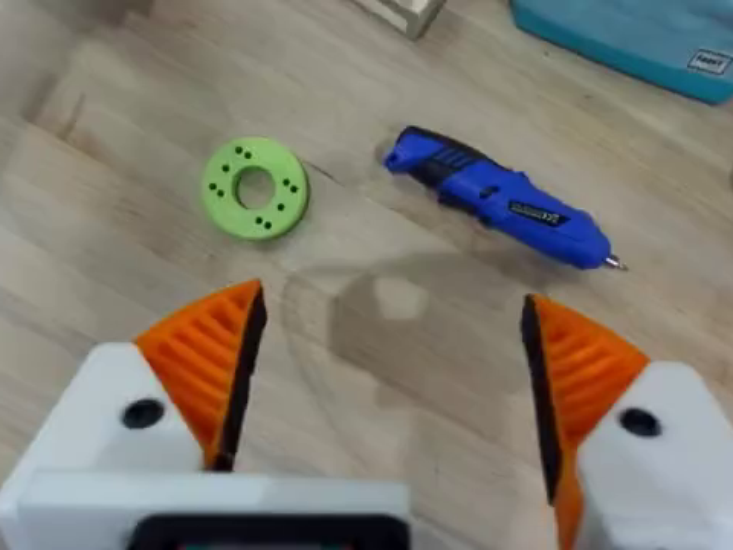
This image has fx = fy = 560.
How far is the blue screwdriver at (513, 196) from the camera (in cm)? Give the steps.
Real size ≈ 5.0 cm
Edges: (498, 227), (525, 174)
Size in pixels = √((525 − 498)² + (227 − 174)²) = 59 px
Depth = focal length × real size ÷ size in pixels = 560 × 5.0 ÷ 59 = 47.5 cm
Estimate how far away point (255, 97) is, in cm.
49.8
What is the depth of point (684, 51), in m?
0.46
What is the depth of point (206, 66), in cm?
49.7
